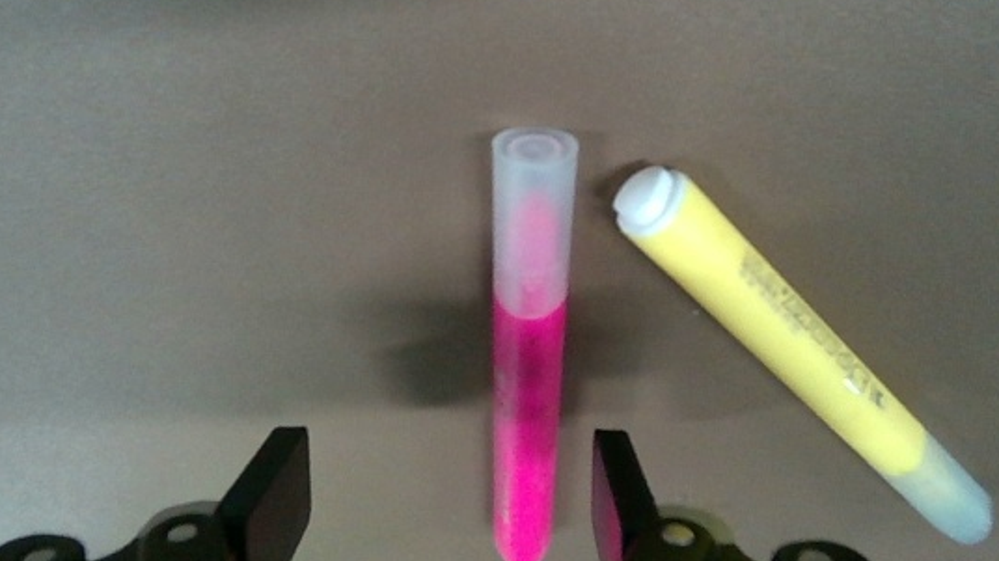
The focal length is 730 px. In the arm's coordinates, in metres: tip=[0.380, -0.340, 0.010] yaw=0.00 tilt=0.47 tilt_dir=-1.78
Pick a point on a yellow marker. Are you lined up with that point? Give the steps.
Yellow marker: at (800, 351)
Going straight down, the gripper lands at: (461, 416)
Gap right in the picture ≈ 0.073 m
Gap up in the picture ≈ 0.037 m
Picture right, in the arm's axes = (cos(yaw), sin(yaw)) = (cos(0.00), sin(0.00)) = (1.000, 0.000)
Picture up, in the arm's axes = (-sin(yaw), cos(yaw)) = (0.000, 1.000)
Move = gap right × picture right + gap up × picture up = 0.073 × (1.000, 0.000) + 0.037 × (0.000, 1.000) = (0.073, 0.037) m
Goal = tip + move = (0.380, -0.340) + (0.073, 0.037) = (0.453, -0.303) m
Distance to move = √(0.073² + 0.037²) = 0.082 m
Lined up (within 0.02 m)? 0.082 ≥ 0.02, so no
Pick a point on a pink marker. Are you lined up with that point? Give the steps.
Pink marker: at (526, 399)
Going straight down, the gripper lands at: (461, 416)
Gap right in the picture ≈ 0.017 m
Gap up in the picture ≈ 0.018 m
Picture right, in the arm's axes = (cos(yaw), sin(yaw)) = (cos(0.00), sin(0.00)) = (1.000, 0.000)
Picture up, in the arm's axes = (-sin(yaw), cos(yaw)) = (0.000, 1.000)
Move = gap right × picture right + gap up × picture up = 0.017 × (1.000, 0.000) + 0.018 × (0.000, 1.000) = (0.017, 0.018) m
Goal = tip + move = (0.380, -0.340) + (0.017, 0.018) = (0.397, -0.322) m
Distance to move = √(0.017² + 0.018²) = 0.025 m
Lined up (within 0.02 m)? 0.025 ≥ 0.02, so no
